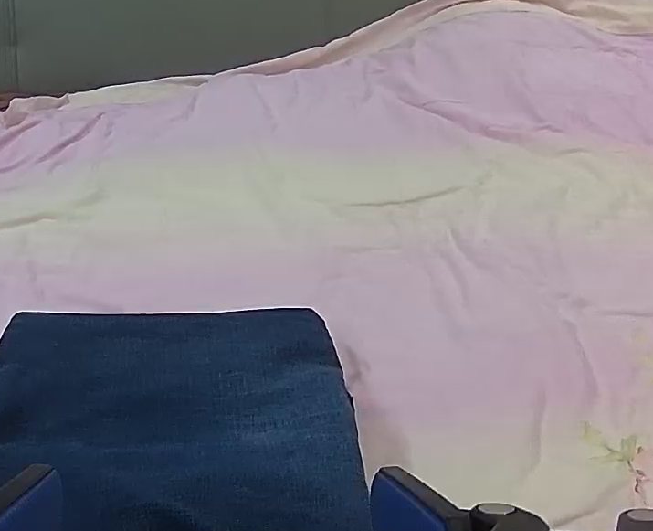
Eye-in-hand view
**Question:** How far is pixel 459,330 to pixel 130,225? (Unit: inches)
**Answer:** 15.4in

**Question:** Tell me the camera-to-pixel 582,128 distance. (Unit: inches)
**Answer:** 34.3in

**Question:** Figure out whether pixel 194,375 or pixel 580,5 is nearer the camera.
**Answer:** Pixel 194,375

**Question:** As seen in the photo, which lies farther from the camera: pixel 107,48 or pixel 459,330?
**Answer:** Pixel 107,48

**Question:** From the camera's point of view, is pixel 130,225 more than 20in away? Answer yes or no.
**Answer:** Yes

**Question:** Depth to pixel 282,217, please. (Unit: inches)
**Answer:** 30.1in

